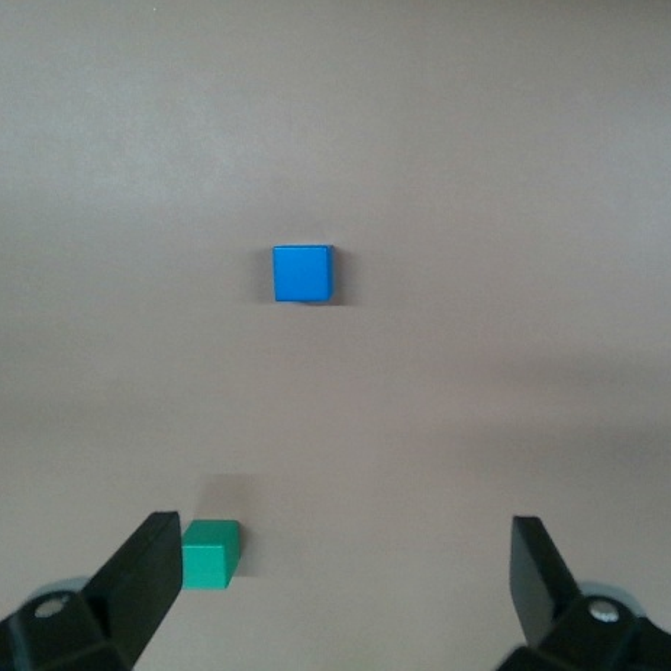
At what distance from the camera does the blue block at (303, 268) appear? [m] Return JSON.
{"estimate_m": 0.505}
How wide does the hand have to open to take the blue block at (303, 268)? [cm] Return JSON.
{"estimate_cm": 5.2}
